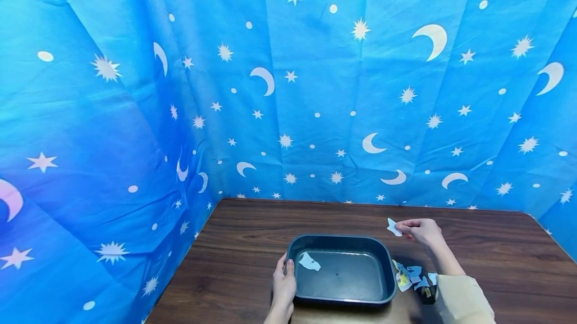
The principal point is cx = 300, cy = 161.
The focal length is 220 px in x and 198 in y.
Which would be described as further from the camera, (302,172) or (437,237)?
(302,172)

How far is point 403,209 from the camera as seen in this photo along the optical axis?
2.338ft

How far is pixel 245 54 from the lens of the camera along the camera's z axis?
20.22 inches

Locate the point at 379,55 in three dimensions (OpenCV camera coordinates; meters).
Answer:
(0.166, -0.248, 0.469)

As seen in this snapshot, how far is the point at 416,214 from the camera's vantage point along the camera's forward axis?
68.6 cm

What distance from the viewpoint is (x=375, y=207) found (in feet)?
2.424

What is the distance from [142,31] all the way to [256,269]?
2.008 ft

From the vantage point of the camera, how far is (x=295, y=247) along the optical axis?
56.3 cm

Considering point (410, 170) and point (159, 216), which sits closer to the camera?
point (159, 216)

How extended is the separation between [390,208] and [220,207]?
1.899 ft

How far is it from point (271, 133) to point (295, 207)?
301mm

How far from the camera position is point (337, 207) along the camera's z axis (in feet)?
2.432

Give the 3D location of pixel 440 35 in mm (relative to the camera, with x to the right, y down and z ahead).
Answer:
(279, -280, 443)

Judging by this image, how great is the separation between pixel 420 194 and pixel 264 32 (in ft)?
2.110

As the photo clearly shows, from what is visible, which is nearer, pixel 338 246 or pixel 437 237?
pixel 437 237

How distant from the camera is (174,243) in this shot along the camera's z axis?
0.533 m

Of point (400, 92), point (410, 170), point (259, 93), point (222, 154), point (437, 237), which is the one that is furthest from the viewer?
point (222, 154)

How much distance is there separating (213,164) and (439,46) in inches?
26.39

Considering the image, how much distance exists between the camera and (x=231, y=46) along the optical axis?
508mm

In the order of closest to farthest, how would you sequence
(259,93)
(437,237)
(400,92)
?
1. (437,237)
2. (400,92)
3. (259,93)

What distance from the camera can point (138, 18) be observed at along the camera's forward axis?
36.3 cm

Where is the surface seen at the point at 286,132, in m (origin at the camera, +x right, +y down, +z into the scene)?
(-0.038, -0.089, 0.614)

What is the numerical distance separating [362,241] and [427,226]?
6.61 inches
